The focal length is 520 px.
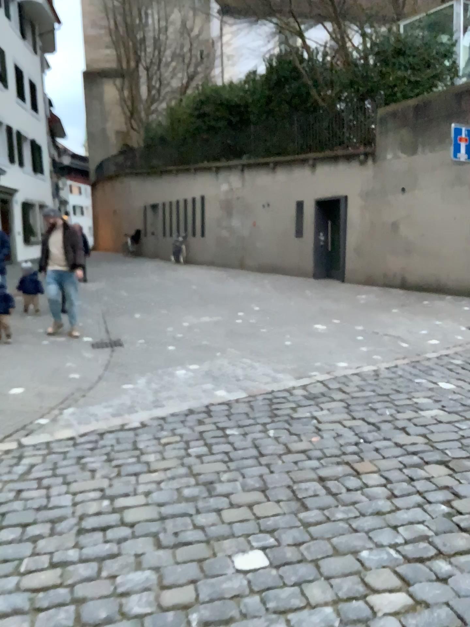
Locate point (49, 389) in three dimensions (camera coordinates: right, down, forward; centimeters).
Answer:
(-160, 72, 453)

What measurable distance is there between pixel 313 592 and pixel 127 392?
9.19ft

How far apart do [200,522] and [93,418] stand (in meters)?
1.68

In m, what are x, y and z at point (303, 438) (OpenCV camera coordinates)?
(0.44, 0.84, 3.33)

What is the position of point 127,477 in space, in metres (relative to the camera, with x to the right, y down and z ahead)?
(-0.59, 0.94, 2.89)

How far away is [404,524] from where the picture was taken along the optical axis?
2320mm

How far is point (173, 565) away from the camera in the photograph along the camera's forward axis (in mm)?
2102

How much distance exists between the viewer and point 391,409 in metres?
3.77

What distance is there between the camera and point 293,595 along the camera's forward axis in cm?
189

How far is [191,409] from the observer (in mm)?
3986

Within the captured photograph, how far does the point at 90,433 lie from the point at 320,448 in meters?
1.56

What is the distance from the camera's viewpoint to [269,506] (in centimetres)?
252

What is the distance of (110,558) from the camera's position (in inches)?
85.4

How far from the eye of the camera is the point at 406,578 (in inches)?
77.2

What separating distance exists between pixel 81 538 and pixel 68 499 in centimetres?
40

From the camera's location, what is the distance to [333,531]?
2285mm
